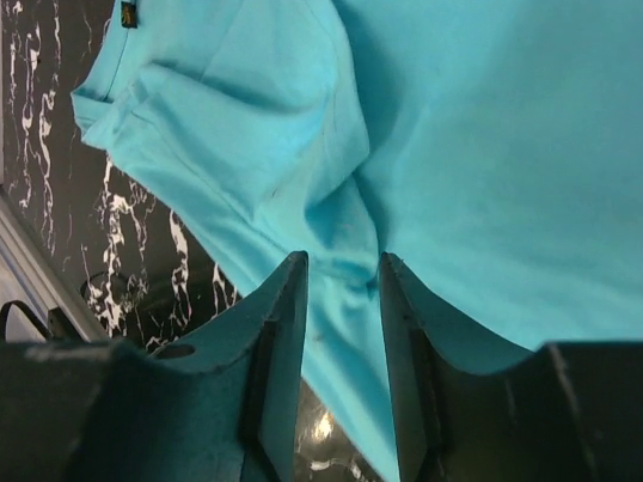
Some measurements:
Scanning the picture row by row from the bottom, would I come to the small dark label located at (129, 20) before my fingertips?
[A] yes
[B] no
B
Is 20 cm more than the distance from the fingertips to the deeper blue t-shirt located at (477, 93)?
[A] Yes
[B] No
A
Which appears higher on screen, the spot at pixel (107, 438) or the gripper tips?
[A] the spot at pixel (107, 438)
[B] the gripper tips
B
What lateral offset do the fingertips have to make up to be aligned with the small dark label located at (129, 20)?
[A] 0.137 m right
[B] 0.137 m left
B
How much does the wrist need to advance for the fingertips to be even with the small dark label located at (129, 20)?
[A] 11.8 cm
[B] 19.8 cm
B
